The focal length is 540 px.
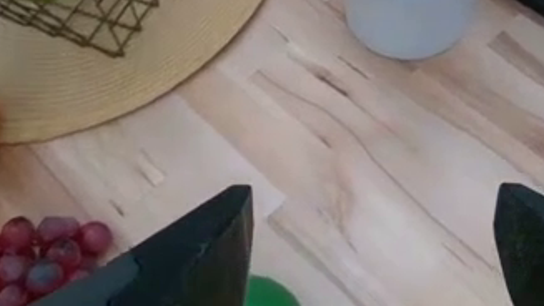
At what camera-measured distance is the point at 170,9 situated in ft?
1.408

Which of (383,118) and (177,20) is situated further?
(177,20)

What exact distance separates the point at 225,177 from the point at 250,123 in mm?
42

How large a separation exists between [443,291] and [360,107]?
0.133 metres

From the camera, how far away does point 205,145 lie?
1.233ft

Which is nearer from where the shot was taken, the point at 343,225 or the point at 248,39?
the point at 343,225

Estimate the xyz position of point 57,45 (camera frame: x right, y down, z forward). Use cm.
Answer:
(-16.6, -8.4, 43.0)

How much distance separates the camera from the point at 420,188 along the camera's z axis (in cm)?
33.9

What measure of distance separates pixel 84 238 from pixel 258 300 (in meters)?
0.129

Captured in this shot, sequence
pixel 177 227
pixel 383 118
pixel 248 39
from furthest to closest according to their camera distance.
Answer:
pixel 248 39 > pixel 383 118 > pixel 177 227

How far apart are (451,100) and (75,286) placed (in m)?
0.331

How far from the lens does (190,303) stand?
7.7 cm

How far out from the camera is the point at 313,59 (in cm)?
39.1

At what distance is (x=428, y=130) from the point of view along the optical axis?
35.4cm

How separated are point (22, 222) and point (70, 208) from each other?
3.9cm

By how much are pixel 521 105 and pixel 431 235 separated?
112mm

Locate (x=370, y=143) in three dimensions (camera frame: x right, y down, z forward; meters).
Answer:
(0.066, -0.006, 0.357)

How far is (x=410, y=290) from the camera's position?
1.033ft

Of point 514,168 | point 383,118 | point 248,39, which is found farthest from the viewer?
point 248,39

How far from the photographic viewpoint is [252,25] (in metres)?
0.413

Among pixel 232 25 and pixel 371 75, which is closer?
pixel 371 75

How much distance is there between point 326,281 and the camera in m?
0.325

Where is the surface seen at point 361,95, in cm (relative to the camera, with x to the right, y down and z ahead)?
(6.4, -4.0, 37.3)
